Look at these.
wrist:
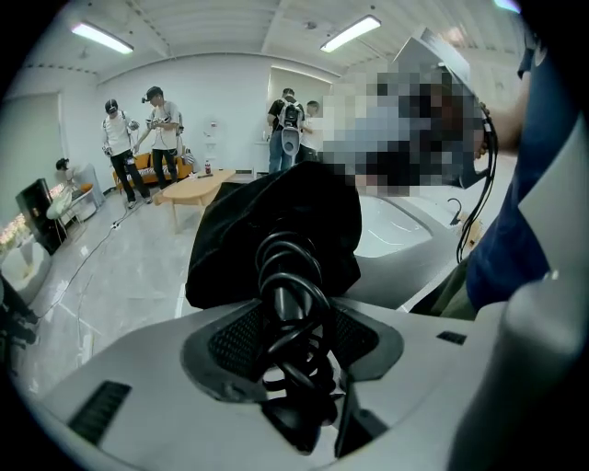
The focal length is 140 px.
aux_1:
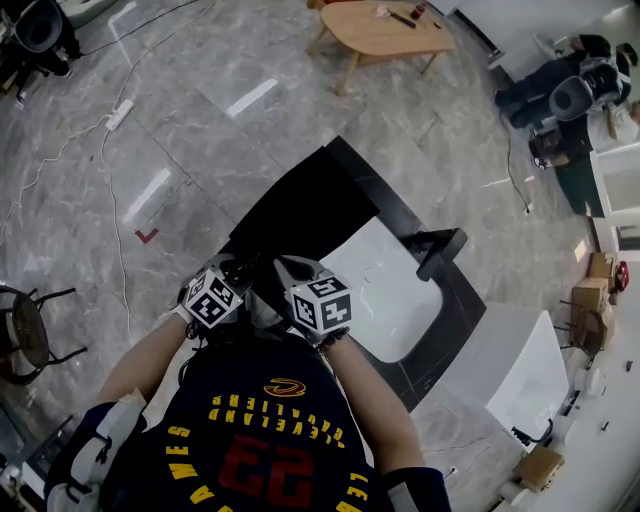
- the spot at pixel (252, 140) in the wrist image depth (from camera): 9.1 feet
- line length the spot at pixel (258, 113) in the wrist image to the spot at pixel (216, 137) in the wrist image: 3.4 feet
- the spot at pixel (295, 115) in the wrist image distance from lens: 5.9 feet
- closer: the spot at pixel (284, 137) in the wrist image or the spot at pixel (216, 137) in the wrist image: The spot at pixel (284, 137) in the wrist image
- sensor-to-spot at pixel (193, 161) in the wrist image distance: 8.2 feet
